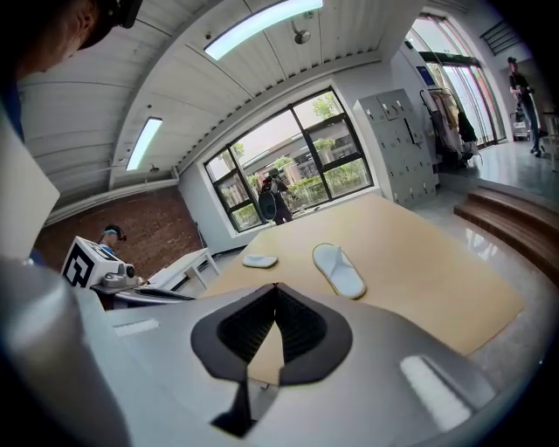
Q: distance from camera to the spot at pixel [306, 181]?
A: About 261.2 centimeters.
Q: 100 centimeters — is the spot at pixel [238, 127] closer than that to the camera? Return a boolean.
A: False
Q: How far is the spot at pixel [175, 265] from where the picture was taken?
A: About 132.2 centimeters.
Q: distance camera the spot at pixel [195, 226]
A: About 338.9 centimeters.
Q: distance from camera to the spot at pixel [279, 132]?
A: About 238.8 centimeters.
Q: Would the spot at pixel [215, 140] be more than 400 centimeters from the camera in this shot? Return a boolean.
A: False
